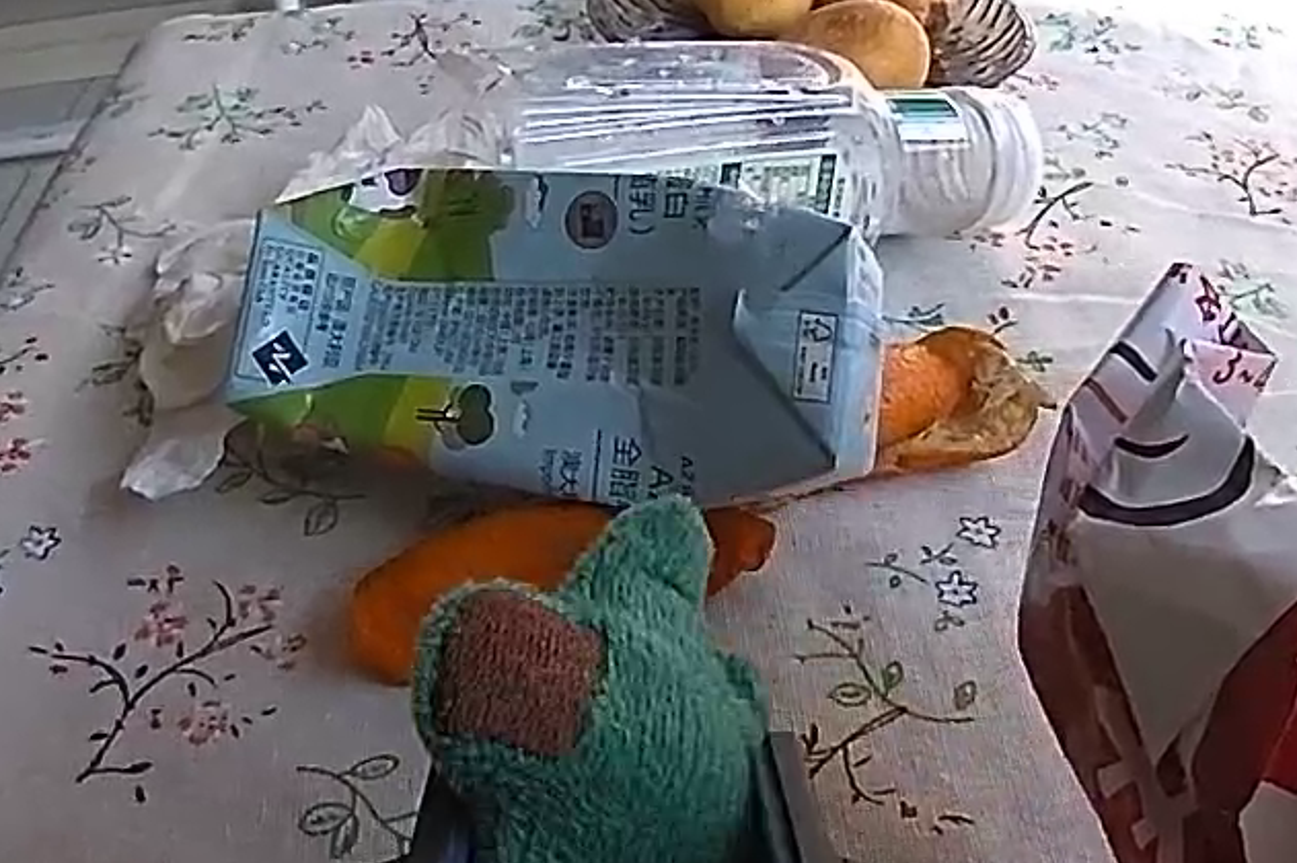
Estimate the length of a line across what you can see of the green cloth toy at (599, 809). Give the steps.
True size ≈ 2.6 cm
Endpoints: (465, 812), (759, 806)
Size in the image = √((759 − 465)² + (812 − 806)²) = 294 px
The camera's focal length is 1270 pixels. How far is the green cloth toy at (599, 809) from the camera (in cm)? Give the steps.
Distance = focal length × true size ÷ size in the image = 1270 × 2.6 ÷ 294 = 11.2 cm
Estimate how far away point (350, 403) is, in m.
0.243
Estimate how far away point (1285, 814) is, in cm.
12.4
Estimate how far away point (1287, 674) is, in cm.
12.3
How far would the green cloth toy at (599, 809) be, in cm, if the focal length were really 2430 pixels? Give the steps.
Distance = focal length × true size ÷ size in the image = 2430 × 2.6 ÷ 294 = 21.5 cm
